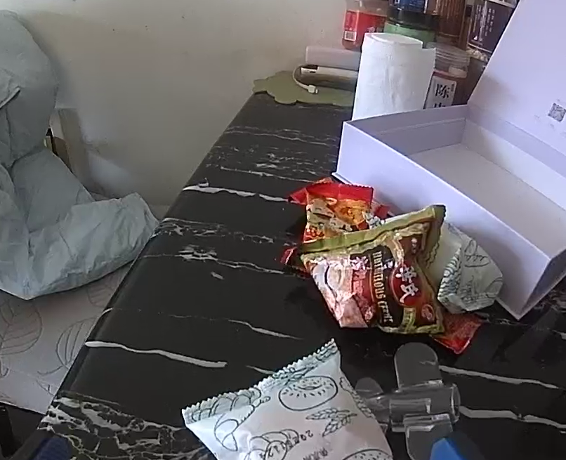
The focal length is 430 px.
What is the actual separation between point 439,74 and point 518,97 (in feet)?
0.343

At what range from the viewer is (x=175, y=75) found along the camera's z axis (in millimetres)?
757

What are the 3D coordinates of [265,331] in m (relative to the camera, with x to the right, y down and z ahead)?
(-0.011, 0.063, 0.265)

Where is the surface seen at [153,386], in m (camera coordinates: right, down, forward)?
(-0.074, 0.088, 0.225)

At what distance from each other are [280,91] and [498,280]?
45.1 cm

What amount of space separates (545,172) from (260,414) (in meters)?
0.440

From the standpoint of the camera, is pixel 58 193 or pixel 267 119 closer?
pixel 267 119

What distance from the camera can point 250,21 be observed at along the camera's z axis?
680 mm

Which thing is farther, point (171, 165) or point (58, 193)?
point (171, 165)

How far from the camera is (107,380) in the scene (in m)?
0.226

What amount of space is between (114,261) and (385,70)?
51.5 centimetres

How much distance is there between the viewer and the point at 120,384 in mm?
225

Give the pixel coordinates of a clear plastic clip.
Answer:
(413,399)

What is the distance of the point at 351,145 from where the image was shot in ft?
1.294

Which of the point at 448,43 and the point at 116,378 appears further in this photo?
the point at 448,43

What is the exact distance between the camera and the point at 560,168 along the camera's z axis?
0.419 m

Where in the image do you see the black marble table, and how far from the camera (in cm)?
(195, 304), 27.9 cm

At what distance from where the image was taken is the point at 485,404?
228 mm

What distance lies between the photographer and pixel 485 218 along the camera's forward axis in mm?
294
